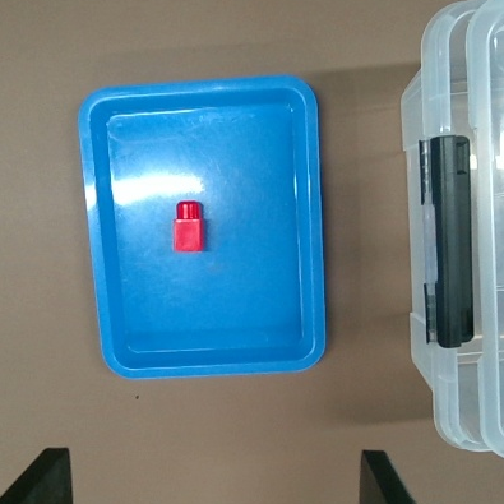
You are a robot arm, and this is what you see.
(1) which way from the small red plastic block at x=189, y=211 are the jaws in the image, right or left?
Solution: Right
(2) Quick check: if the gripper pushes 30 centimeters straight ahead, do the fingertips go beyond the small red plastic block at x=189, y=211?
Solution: No
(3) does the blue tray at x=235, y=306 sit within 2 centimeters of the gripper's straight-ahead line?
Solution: Yes
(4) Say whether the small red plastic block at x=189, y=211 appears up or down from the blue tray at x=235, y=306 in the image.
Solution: Up
